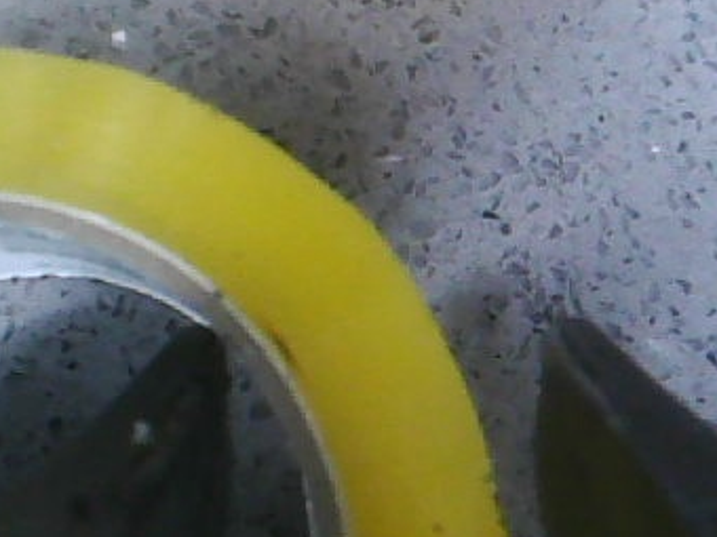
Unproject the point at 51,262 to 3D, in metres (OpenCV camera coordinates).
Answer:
(-0.039, -0.001, 0.134)

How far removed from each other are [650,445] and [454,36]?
87 millimetres

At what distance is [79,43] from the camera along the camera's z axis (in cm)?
15.2

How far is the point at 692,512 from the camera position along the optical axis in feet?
0.25

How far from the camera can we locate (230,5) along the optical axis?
0.508 ft

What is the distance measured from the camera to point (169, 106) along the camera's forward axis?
10.2 cm

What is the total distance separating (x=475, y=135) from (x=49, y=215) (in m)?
0.07

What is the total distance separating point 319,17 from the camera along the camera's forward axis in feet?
0.51

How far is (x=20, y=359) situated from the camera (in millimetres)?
146

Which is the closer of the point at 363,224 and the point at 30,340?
the point at 363,224

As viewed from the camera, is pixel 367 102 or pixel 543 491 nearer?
pixel 543 491

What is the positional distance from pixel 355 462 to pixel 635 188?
0.08 meters

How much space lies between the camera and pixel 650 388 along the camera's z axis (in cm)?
9.8

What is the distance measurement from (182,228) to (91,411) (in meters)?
0.06

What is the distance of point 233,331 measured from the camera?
101 mm

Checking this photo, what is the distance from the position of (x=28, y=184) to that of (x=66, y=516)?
1.51 inches

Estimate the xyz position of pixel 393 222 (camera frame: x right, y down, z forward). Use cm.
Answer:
(0.5, -0.7, 15.3)

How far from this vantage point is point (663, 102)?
159 millimetres

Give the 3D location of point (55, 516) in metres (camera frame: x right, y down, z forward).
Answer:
(-0.020, 0.016, 0.073)

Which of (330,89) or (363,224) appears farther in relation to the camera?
(330,89)

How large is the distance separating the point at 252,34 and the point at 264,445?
0.06 meters
